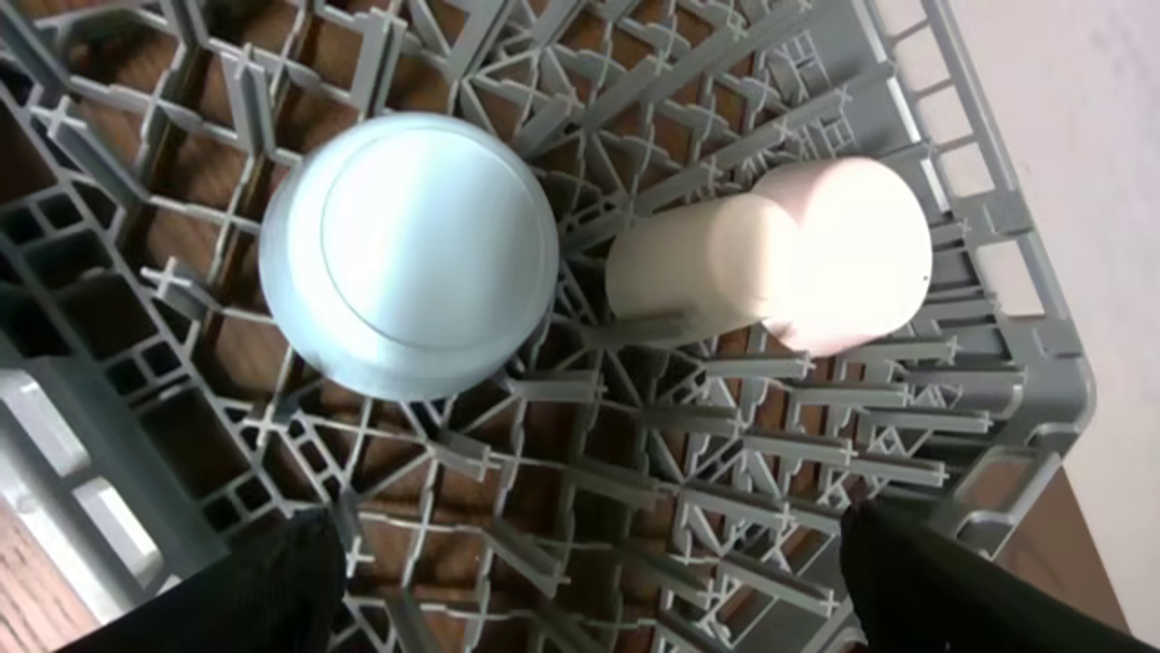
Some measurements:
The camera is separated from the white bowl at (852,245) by 12.2 in.
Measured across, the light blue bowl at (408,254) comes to 4.4 in.
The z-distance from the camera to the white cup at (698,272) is 10.5 in.
